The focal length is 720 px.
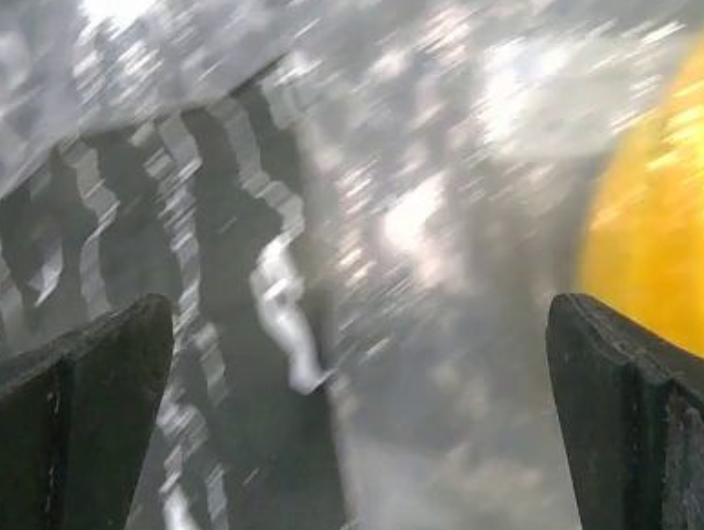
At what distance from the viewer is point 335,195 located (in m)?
0.246

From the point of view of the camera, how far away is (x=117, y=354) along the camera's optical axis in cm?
12.6

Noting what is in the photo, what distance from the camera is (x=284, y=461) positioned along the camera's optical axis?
24.8cm

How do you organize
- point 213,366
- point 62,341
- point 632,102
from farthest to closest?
point 213,366 → point 632,102 → point 62,341

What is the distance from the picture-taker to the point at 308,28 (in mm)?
247

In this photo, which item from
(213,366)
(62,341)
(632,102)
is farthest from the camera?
(213,366)

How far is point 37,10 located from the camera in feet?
0.857

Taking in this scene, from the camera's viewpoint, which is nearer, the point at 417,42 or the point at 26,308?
the point at 417,42

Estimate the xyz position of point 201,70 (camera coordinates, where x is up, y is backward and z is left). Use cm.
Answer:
(6.9, -25.2, 5.3)

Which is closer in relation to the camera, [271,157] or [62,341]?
[62,341]

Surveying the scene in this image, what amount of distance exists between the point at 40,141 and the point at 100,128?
0.075ft

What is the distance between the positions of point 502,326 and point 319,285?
0.064 metres

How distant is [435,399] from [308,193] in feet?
0.268

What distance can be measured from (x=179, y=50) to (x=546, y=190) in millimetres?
137

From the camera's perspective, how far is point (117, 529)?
126 mm

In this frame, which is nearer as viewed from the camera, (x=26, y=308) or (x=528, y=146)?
(x=528, y=146)

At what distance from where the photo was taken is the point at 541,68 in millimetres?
235

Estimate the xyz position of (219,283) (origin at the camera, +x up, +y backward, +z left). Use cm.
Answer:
(-0.6, -25.1, 4.5)

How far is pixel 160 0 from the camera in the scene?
0.835ft

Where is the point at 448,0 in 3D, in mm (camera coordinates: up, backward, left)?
(91, -240, -33)

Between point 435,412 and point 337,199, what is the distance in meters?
0.079

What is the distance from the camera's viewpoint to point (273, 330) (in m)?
0.249

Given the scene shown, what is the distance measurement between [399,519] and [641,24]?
185mm
